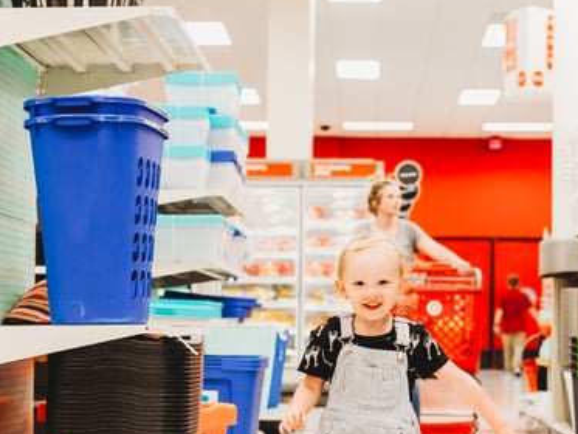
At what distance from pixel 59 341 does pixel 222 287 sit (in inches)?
248

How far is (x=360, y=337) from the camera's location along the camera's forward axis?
2548mm

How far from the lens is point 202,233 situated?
15.9ft

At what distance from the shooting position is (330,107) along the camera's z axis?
16.6 meters

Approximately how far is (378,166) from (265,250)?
55.1 inches

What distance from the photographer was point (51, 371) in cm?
287

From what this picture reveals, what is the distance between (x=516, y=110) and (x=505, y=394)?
599cm

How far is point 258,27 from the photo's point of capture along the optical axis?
12.3m

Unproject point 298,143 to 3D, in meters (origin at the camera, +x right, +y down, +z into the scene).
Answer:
(0.10, -0.72, 10.49)

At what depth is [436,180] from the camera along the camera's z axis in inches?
734

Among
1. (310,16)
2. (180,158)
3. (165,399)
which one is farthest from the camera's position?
(310,16)

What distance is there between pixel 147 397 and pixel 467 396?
0.88m

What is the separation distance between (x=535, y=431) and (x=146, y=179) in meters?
4.95

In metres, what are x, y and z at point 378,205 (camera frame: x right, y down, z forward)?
(0.44, -0.05, 4.97)

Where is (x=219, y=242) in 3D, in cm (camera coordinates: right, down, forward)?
(-33, 13, 488)

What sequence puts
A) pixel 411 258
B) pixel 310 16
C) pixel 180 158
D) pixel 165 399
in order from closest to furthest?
pixel 165 399 < pixel 180 158 < pixel 411 258 < pixel 310 16

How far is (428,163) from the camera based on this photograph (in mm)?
18839

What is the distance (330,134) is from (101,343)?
16169mm

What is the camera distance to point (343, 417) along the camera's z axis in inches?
96.7

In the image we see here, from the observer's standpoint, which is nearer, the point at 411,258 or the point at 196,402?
the point at 196,402

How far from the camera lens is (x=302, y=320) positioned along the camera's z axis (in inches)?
385

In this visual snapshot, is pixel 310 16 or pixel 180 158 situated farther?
pixel 310 16
